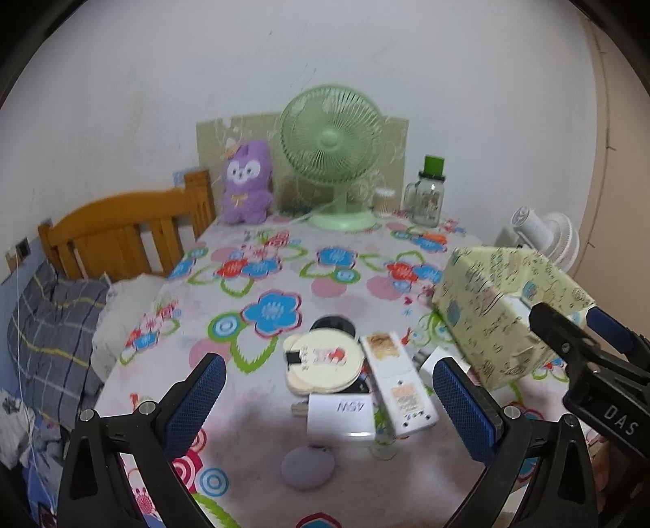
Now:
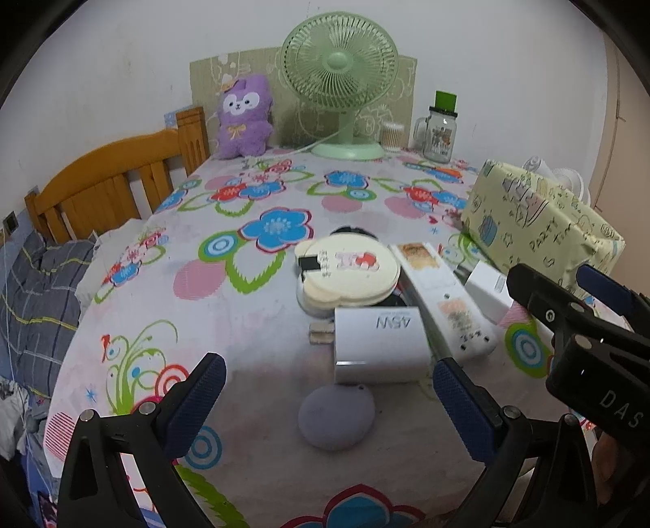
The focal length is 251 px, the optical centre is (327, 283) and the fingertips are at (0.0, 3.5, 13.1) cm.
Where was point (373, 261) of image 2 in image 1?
[342, 356]
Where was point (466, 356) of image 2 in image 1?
[407, 432]
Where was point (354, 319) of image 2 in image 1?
[321, 404]
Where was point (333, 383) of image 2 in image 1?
[307, 446]
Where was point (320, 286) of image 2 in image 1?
[299, 378]
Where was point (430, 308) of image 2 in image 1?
[384, 393]
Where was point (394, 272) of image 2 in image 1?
[357, 366]
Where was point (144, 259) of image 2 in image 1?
[161, 329]
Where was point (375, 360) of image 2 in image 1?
[335, 433]
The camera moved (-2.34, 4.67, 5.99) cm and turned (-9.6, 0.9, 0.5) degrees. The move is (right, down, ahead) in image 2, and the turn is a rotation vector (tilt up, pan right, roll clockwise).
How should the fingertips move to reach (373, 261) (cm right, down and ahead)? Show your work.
Same point in image 1: (342, 356)
Lens distortion: small
Corrected for the turn = (342, 356) rotated by (9.6, -0.9, -0.5) degrees = (338, 312)
Parallax in y = 312 - 261 = 51 px
Pixels from centre = 312 - 283 = 29 px
Depth = (focal length * move down - pixels from centre * move ahead) / parallax = (251 * 4.67 - 29 * 5.99) / 51 = (1172.17 - 173.71) / 51 = 998.46 / 51 = 19.6 cm
Right of the camera = (x - centre x) * depth / focal length = (373 - 327) * 19.6 / 251 = 3.6 cm
Down from the camera = (y - centre y) * depth / focal length = (261 - 283) * 19.6 / 251 = -1.7 cm
From the fingertips = (right, down, depth) - fingertips = (3.6, -1.7, 19.6) - (0.0, 3.5, 13.1) = (3.6, -5.2, 6.5) cm
Between the fingers? no
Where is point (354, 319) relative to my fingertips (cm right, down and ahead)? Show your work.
Same point in image 1: (321, 404)
Lens distortion: too large to triangulate
Estimated depth: about 15.0 cm
Right of the camera = (x - centre x) * depth / focal length = (354 - 327) * 15.0 / 251 = 1.6 cm
Down from the camera = (y - centre y) * depth / focal length = (319 - 283) * 15.0 / 251 = 2.2 cm
From the fingertips = (right, down, depth) - fingertips = (1.6, 2.2, 15.0) - (0.0, 3.5, 13.1) = (1.6, -1.3, 1.9) cm
Between the fingers? no
